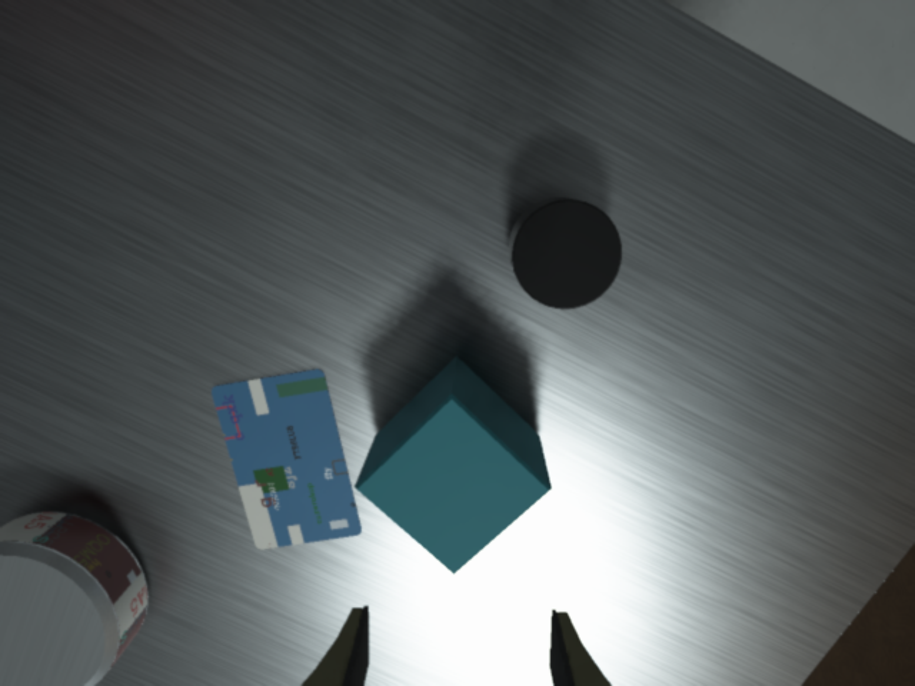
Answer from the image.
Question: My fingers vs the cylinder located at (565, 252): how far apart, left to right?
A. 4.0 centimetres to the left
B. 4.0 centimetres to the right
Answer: B

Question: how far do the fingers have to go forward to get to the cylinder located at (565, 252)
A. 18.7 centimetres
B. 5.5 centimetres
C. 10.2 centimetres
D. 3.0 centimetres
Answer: C

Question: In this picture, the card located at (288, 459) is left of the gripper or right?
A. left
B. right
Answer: A

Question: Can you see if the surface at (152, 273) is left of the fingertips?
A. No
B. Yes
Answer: B

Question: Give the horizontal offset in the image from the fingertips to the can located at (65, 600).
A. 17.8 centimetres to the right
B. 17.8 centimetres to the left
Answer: B

